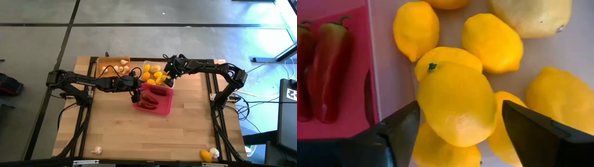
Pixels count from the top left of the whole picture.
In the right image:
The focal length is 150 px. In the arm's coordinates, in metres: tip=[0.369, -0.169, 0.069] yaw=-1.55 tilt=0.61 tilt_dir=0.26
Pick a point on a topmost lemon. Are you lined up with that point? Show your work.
Topmost lemon: pixel (457, 104)
Going straight down, the gripper lands at: (459, 108)
Offset right in the picture ≈ 0.000 m
Offset up in the picture ≈ 0.001 m
Picture right, in the arm's axes = (cos(yaw), sin(yaw)) = (cos(-1.55), sin(-1.55)) = (0.021, -1.000)
Picture up, in the arm's axes = (-sin(yaw), cos(yaw)) = (1.000, 0.021)
Move = offset right * picture right + offset up * picture up = 0.000 * (0.021, -1.000) + 0.001 * (1.000, 0.021) = (0.001, 0.000) m
Target = tip + move = (0.369, -0.169) + (0.001, 0.000) = (0.370, -0.169) m
Length of the move = sqrt(0.001^2 + 0.000^2) = 0.001 m
Lined up (within 0.02 m)? 0.001 < 0.02, so yes
